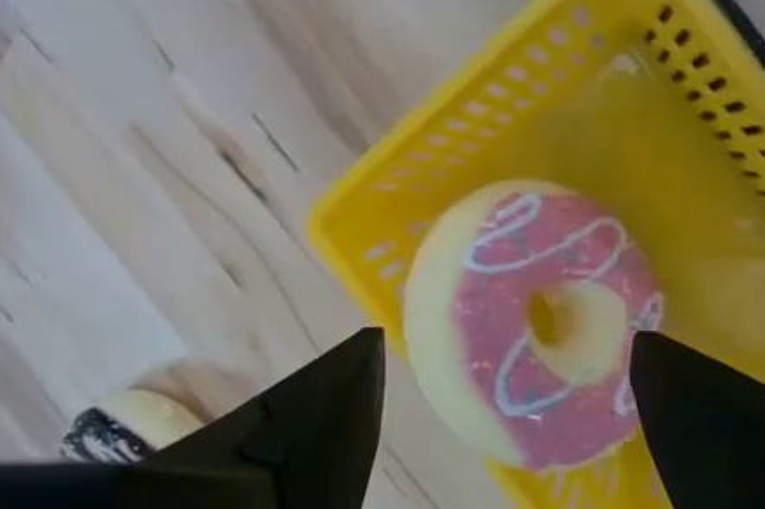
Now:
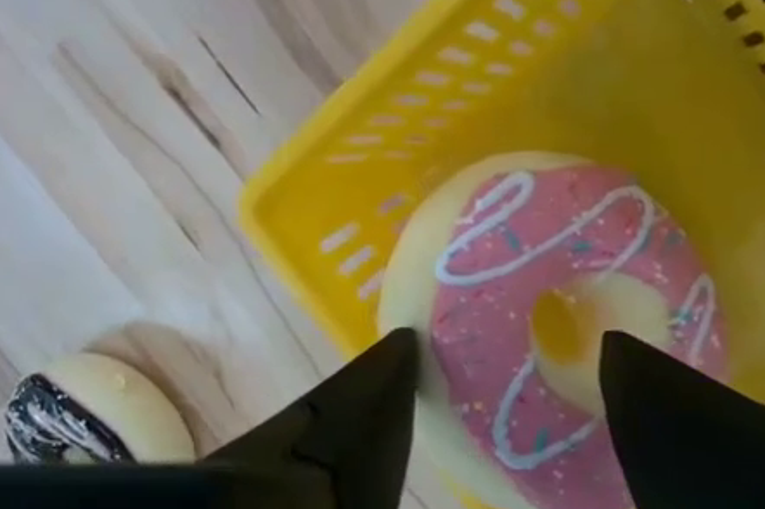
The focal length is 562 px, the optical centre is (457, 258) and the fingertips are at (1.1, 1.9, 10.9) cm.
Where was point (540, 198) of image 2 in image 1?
[545, 215]
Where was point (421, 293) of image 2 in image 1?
[450, 277]
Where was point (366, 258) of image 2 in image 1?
[396, 268]
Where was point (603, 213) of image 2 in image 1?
[588, 235]
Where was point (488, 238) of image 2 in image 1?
[505, 240]
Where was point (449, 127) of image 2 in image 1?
[463, 164]
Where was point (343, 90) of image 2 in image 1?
[390, 134]
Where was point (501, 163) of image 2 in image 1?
[514, 186]
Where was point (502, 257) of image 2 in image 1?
[514, 256]
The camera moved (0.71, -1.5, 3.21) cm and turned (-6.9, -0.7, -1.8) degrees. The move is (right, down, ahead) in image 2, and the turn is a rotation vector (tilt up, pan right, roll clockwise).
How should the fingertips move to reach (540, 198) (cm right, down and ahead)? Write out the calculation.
In image 1: (545, 215)
Lens distortion: small
Without the rotation = (545, 215) rotated by (6.9, 0.7, 1.8) degrees = (556, 149)
Shift in y = 149 - 198 = -49 px
Pixels from centre = 149 - 258 = -109 px
Depth = (focal length × move down - pixels from centre × move ahead) / shift = (562 × (-1.5) - (-109) × 3.21) / (-49) = (-843 - (-349.89)) / (-49) = -493.11 / (-49) = 10.1 cm
Right of the camera = (x - centre x) × depth / focal length = (540 - 457) × 10.1 / 562 = 1.5 cm
Down from the camera = (y - centre y) × depth / focal length = (198 - 258) × 10.1 / 562 = -1.1 cm
From the fingertips = (right, down, depth) - fingertips = (1.5, -1.1, 10.1) - (1.1, 1.9, 10.9) = (0.4, -3.0, -0.8) cm
Would the fingertips close on that exact spot? no
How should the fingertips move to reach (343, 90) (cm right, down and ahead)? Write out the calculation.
In image 1: (390, 134)
Lens distortion: small
Without the rotation = (390, 134) rotated by (6.9, 0.7, 1.8) degrees = (400, 59)
Shift in x = 400 - 343 = 57 px
Pixels from centre = 400 - 457 = -57 px
Depth = (focal length × move right - pixels from centre × move ahead) / shift = (562 × 0.71 - (-57) × 3.21) / 57 = (399.02 - (-182.97)) / 57 = 581.99 / 57 = 10.2 cm
Right of the camera = (x - centre x) × depth / focal length = (343 - 457) × 10.2 / 562 = -2.1 cm
Down from the camera = (y - centre y) × depth / focal length = (90 - 258) × 10.2 / 562 = -3.0 cm
From the fingertips = (right, down, depth) - fingertips = (-2.1, -3.0, 10.2) - (1.1, 1.9, 10.9) = (-3.2, -4.9, -0.7) cm
Would the fingertips close on that exact spot? no
